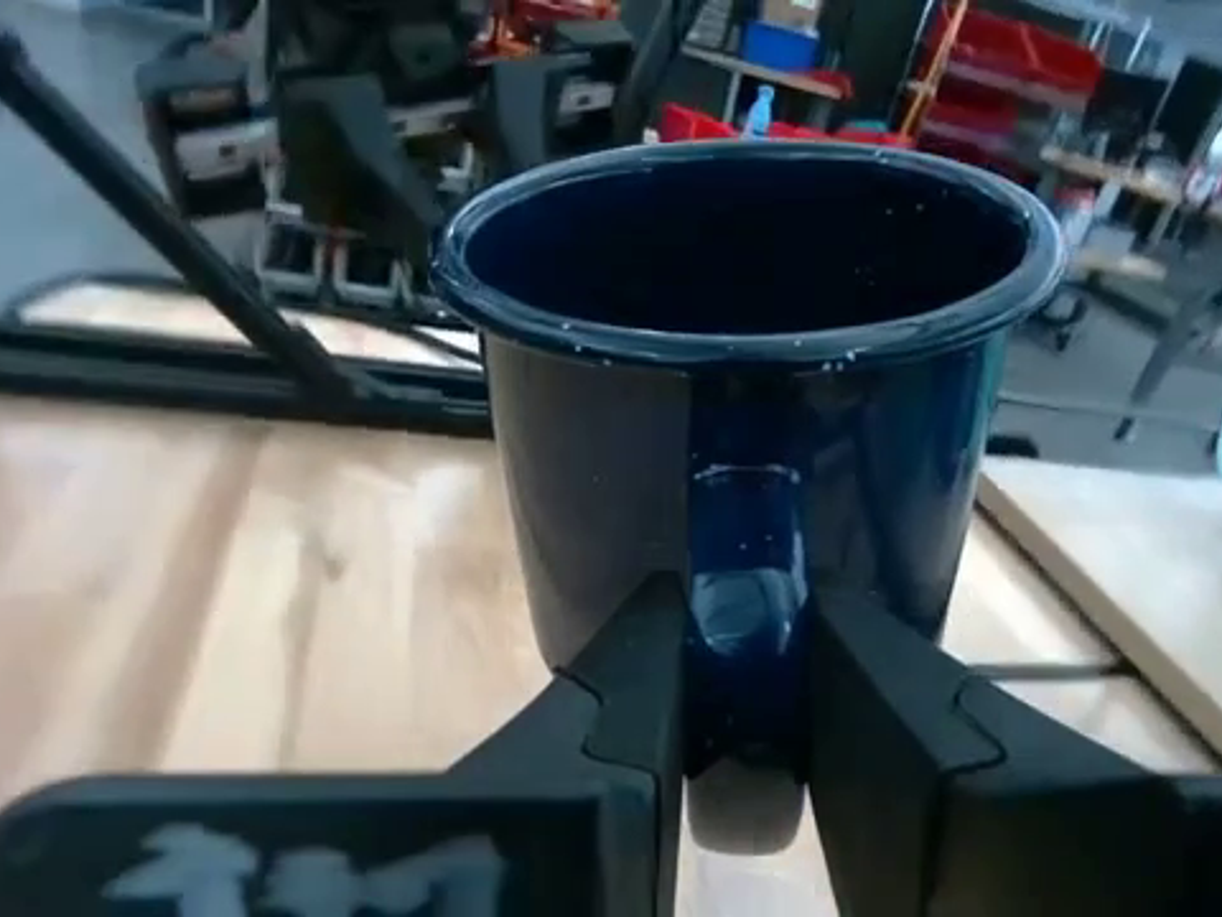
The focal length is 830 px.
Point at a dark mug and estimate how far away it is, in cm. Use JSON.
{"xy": [744, 301], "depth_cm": 17.4}
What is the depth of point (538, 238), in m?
0.152
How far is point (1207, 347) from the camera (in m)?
3.602
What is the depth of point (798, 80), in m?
3.719
